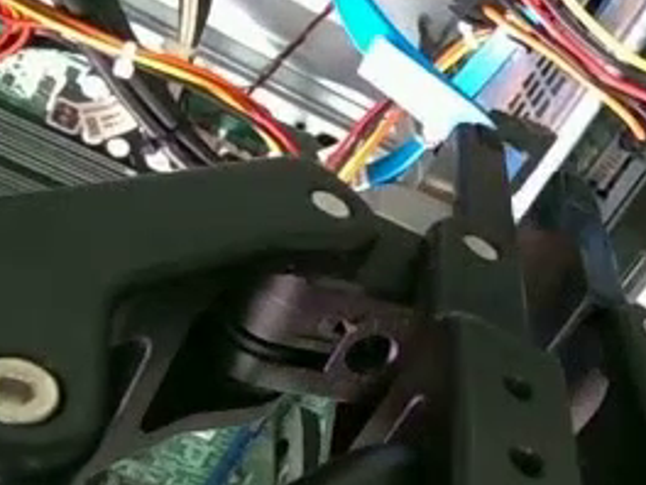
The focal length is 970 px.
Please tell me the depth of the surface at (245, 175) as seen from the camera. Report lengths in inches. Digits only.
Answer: 4.4
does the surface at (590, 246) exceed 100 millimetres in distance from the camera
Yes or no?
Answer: yes
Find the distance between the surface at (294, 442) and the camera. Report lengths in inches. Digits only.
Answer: 14.7
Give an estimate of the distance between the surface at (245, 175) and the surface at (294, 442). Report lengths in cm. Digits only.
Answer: 27.3
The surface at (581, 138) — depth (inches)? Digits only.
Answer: 8.5
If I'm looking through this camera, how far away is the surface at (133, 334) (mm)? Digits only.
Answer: 91
